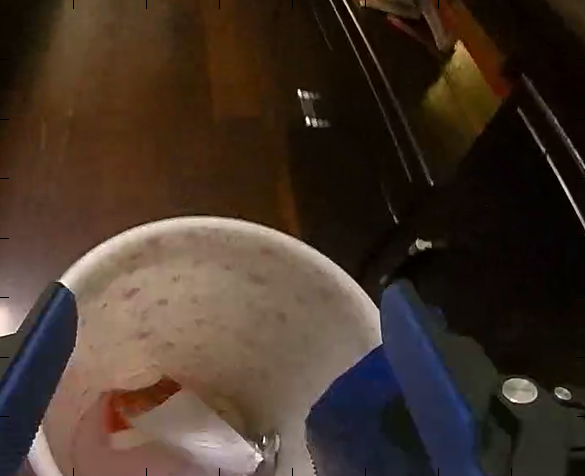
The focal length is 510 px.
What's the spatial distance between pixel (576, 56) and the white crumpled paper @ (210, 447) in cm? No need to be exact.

Around 45 centimetres.

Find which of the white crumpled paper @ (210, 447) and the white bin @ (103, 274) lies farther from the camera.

The white crumpled paper.

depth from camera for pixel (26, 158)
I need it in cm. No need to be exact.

Around 77 centimetres.

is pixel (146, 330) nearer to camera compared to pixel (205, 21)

Yes.

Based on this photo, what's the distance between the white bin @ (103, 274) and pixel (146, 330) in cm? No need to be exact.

Around 13 centimetres.

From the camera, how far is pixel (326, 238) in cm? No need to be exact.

Around 77 centimetres.

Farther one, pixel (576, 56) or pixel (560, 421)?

Pixel (576, 56).

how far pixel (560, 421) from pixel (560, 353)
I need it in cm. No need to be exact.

Around 33 centimetres.

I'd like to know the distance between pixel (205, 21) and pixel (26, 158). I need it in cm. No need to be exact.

Around 62 centimetres.

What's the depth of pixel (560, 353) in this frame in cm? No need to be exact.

Around 35 centimetres.

